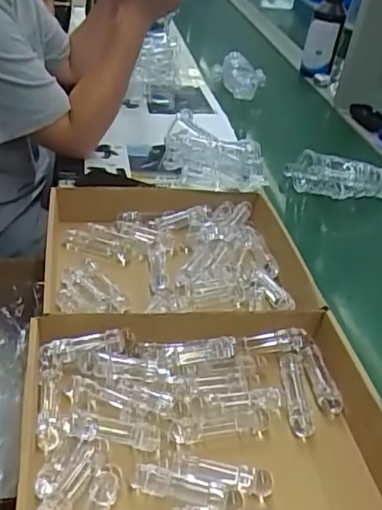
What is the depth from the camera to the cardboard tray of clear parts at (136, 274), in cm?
71.2
